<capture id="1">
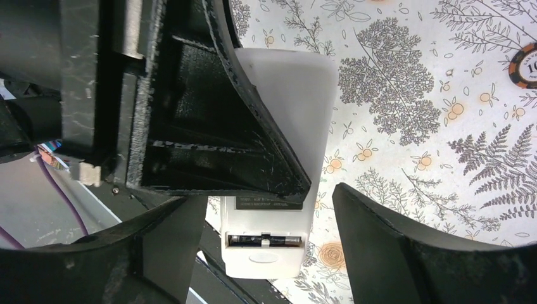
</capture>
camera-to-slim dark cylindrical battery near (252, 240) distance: 0.164m
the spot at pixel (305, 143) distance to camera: 0.132m
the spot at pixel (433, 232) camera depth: 0.080m
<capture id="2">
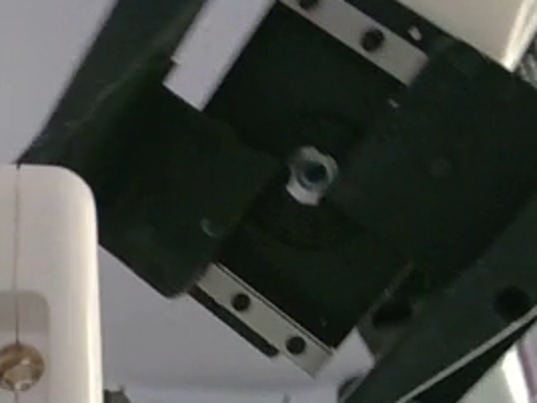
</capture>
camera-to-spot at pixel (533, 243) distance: 0.212m
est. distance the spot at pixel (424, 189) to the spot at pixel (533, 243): 0.032m
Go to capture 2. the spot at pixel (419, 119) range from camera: 0.232m
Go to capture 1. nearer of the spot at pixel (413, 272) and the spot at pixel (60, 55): The spot at pixel (413, 272)
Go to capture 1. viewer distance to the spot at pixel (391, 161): 0.300m
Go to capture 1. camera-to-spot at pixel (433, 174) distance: 0.293m
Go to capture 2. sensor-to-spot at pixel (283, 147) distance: 0.256m
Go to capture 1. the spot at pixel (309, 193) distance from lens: 0.148m
